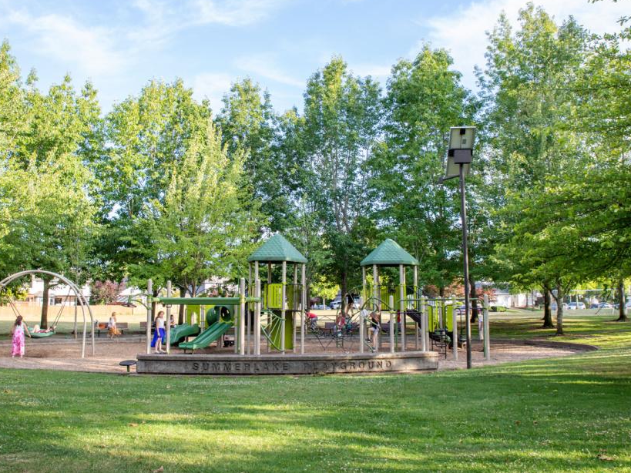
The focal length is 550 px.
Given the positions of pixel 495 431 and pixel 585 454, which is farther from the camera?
pixel 495 431

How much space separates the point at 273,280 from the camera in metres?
31.2

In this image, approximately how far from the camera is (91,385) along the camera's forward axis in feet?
40.6

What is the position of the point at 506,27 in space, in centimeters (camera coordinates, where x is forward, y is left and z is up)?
(3584, -1238, 1357)

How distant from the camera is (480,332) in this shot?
1273 inches

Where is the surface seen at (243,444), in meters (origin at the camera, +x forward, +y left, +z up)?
(6.99, 0.90, -2.61)

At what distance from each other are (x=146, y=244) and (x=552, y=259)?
27582mm

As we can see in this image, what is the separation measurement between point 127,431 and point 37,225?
26066mm

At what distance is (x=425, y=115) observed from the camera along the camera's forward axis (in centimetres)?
3362

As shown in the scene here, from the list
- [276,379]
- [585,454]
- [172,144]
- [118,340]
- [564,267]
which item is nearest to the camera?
[585,454]

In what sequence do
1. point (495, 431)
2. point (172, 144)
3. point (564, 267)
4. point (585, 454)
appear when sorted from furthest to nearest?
point (172, 144), point (564, 267), point (495, 431), point (585, 454)

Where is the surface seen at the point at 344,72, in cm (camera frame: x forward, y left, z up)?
(4328, -223, 1292)

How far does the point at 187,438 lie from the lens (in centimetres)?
723

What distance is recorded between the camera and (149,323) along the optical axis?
1611 centimetres

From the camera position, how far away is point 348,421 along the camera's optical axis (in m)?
8.42

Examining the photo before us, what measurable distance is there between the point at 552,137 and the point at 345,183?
1524cm

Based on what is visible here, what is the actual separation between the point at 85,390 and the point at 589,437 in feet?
30.7

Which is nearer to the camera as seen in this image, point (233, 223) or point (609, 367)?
point (609, 367)

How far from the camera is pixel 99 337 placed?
31.3 m

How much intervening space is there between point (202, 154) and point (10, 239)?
12792 millimetres

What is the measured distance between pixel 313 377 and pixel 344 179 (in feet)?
88.8

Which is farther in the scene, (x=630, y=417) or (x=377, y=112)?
(x=377, y=112)

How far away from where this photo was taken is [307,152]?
41.1 meters
